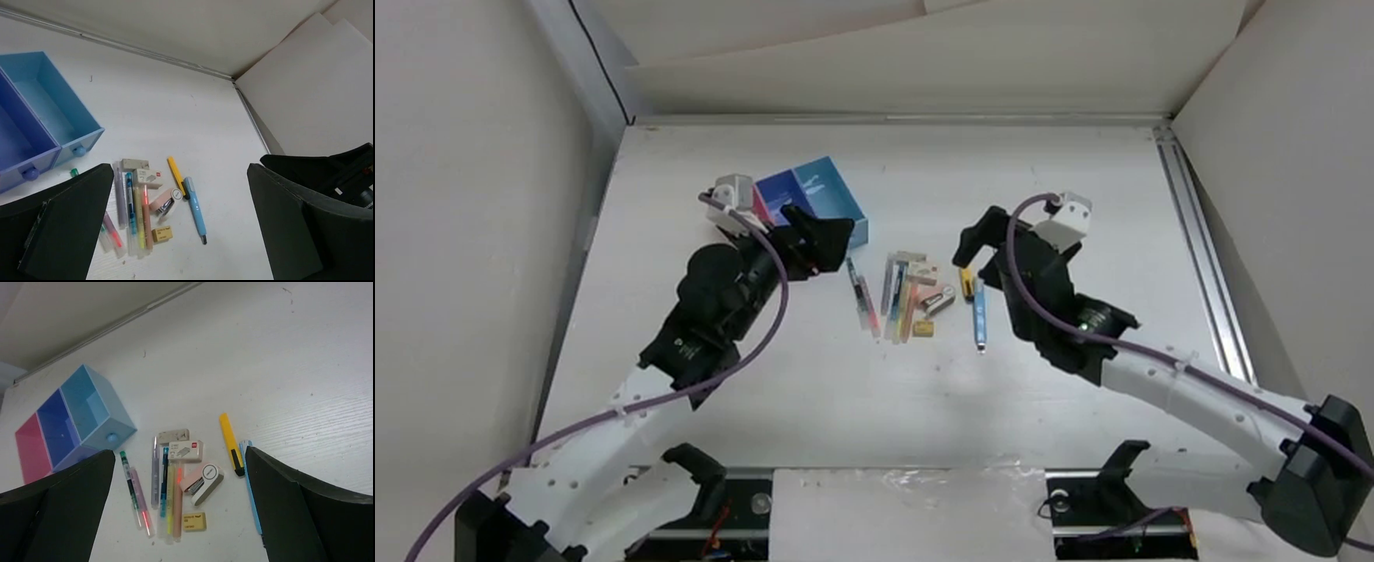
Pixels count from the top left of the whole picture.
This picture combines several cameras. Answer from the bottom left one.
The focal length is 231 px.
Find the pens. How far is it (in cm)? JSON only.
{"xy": [165, 483], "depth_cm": 37.2}
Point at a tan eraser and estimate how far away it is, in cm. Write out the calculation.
Location: (194, 521)
Edge pixels: (182, 523), (205, 521)
Size in pixels = sqrt((205 - 182)**2 + (523 - 521)**2) = 23 px
Real size ~ 3.4 cm
Distance = focal length * real size / size in pixels = 231 * 3.4 / 23 = 34.1 cm
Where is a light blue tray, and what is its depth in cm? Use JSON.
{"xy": [93, 404], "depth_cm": 51.0}
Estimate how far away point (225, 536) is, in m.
0.313
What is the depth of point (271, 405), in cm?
34.4
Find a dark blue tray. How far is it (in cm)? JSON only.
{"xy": [57, 427], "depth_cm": 49.5}
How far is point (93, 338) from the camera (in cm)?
61.0
